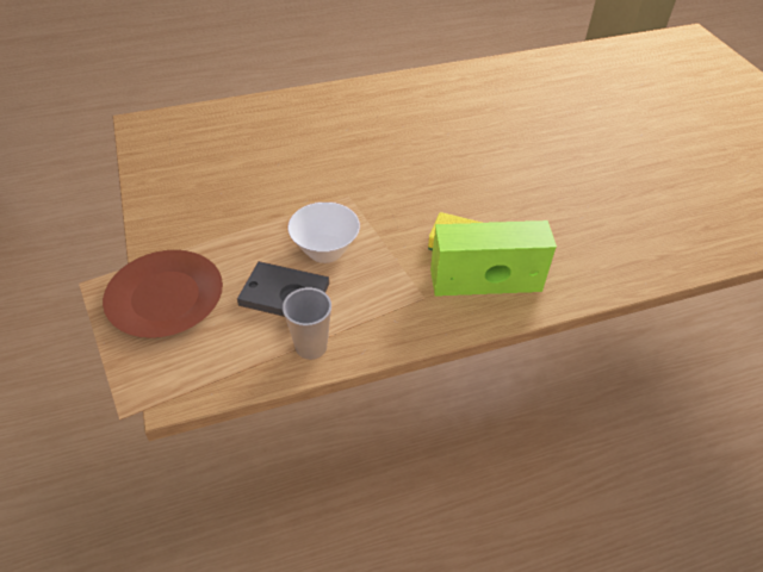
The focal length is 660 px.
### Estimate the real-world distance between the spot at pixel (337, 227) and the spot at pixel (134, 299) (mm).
About 359 mm.

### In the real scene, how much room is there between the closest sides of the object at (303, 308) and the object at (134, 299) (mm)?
About 141 mm.

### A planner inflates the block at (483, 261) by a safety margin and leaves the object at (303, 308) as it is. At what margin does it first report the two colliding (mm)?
About 189 mm.

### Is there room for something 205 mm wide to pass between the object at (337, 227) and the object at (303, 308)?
No.

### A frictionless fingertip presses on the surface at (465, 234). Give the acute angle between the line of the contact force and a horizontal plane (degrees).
About 90°.

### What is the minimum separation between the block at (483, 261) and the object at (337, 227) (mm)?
About 126 mm.

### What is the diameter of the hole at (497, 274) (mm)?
About 43 mm.

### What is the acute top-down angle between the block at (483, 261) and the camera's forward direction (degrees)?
About 85°.

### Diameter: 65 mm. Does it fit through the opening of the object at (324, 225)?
Yes.

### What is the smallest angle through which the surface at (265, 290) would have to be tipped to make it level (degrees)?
About 0°.

